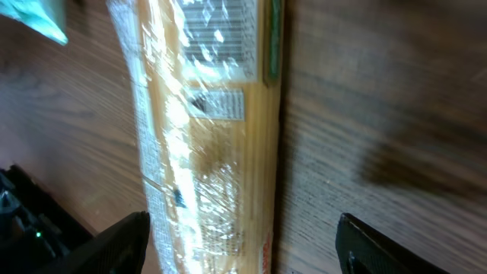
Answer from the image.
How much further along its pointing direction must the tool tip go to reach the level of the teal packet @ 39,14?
Approx. 0.085 m

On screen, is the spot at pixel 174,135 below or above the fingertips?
Above

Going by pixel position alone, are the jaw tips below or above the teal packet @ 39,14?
Below

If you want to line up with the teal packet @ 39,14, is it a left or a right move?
Left

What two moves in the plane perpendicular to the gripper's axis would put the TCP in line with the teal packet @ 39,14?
Left 0.117 m, then up 0.077 m

